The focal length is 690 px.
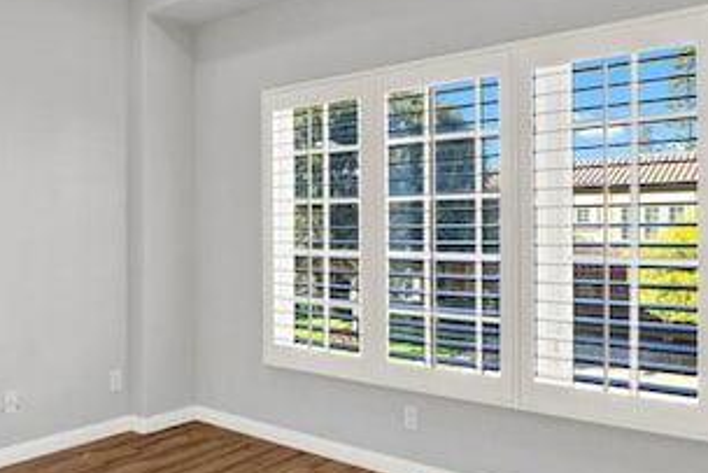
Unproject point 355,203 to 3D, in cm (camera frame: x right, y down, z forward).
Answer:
(-1, -17, 363)

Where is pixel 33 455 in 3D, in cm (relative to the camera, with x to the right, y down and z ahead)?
(-176, 120, 363)

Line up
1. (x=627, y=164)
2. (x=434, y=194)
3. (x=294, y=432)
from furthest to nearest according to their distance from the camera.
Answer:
(x=294, y=432)
(x=434, y=194)
(x=627, y=164)

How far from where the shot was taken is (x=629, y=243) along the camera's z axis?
2.79 metres

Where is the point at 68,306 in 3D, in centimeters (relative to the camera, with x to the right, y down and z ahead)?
(-165, 40, 383)

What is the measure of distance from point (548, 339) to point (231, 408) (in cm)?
211

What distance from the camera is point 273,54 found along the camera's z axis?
402cm

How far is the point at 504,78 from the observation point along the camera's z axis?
3.14m

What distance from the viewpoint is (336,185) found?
3.73m

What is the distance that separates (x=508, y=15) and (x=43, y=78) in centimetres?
245

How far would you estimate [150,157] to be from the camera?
4.13m

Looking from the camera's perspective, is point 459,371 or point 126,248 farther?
point 126,248

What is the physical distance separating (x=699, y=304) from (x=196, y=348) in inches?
114

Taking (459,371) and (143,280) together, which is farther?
(143,280)

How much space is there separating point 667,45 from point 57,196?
10.0 ft

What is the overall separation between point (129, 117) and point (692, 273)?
312cm

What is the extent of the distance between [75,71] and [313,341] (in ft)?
6.76

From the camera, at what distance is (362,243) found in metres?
3.59

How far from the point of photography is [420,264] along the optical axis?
3392mm

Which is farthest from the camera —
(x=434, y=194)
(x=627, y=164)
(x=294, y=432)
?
(x=294, y=432)

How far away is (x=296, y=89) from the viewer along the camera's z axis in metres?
3.86

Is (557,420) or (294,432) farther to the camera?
(294,432)

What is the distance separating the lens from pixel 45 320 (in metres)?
3.70
